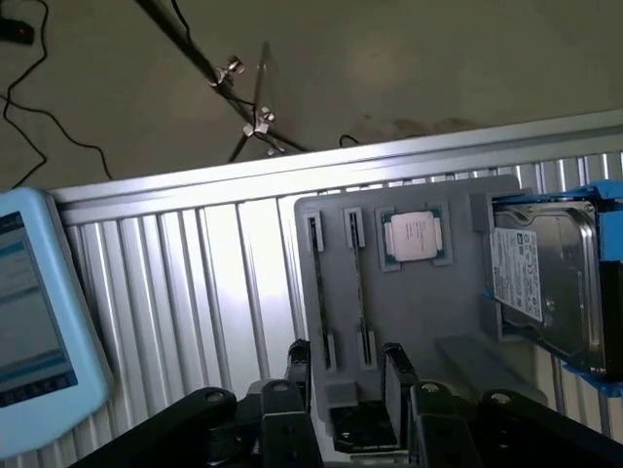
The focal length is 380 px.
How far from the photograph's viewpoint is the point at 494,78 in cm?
121.7

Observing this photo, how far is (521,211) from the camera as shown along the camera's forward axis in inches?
10.79

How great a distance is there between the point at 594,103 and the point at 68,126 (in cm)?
173.1

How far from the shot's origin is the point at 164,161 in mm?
1290

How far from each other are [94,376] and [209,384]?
0.101 m

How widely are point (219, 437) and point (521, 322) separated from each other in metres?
0.262

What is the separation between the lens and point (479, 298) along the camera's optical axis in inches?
13.72

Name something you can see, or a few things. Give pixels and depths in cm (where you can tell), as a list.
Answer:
- square silver processor (411,238): 33.6 cm
- boxy drive (544,277): 24.5 cm
- light-blue tablet (35,321): 33.8 cm
- grey holder (457,361): 29.4 cm
- tripod (243,108)

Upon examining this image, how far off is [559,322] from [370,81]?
1.142m

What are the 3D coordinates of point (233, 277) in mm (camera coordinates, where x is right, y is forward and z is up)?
(-74, 367, -37)

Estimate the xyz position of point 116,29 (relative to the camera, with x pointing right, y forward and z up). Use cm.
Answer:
(-65.9, 128.3, 70.6)

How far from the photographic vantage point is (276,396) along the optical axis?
9.9 cm

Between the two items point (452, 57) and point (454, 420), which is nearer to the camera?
point (454, 420)

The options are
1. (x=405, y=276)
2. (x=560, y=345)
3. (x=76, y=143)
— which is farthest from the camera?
(x=76, y=143)

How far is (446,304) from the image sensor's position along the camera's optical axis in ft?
1.155

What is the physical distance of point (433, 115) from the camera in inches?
48.37

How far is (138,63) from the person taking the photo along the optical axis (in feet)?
4.212
